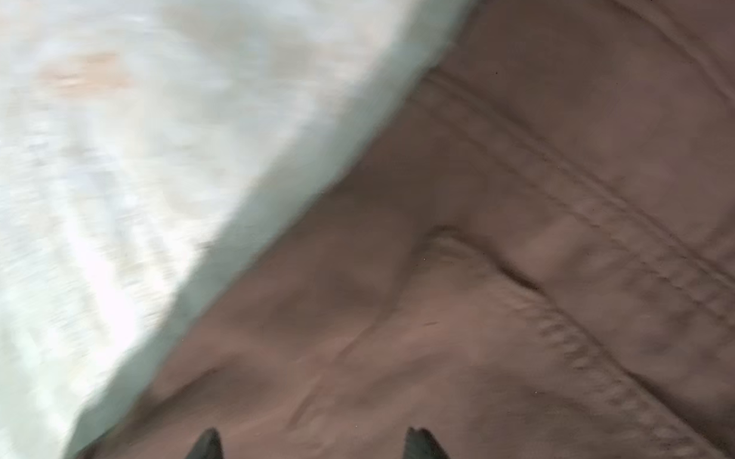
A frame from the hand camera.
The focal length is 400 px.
- Range to the spot at (686,32), in inches? Digits only.
= 4.4
- How far apart, point to point, are the spot at (578,245) and the spot at (308,291), in inches? Digits only.
= 3.4
- Is the spot at (308,291) set back farther from the camera than the spot at (607,79)? True or false?
= true
- Find the depth of the spot at (642,186). In inches, please. Digits only.
= 4.8
- How far is the spot at (686,32) from the spot at (664,371), in inches? Digits only.
= 3.5
- In terms of distance to the camera, which is greater: the spot at (578,245) or the spot at (552,407)?
= spot at (552,407)
- does the spot at (664,371) exceed 2 inches in distance from the camera
True or false?
= true
